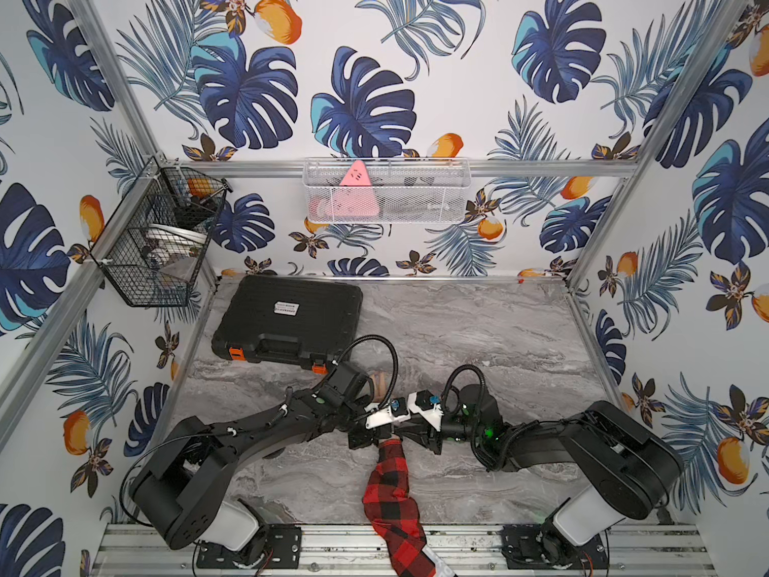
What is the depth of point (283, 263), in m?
1.25
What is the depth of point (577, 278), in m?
1.23
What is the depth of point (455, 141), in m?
0.91
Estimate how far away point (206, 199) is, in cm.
94.7
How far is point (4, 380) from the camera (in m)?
0.56
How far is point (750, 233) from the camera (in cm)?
67.4
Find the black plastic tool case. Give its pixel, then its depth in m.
(301, 319), 1.067 m
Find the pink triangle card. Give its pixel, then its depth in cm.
(355, 197), 92.8 cm
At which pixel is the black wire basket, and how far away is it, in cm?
(153, 249), 84.4 cm
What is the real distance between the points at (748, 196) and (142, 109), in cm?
123.4
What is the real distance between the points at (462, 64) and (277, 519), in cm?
102.7
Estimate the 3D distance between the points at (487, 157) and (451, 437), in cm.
68.2
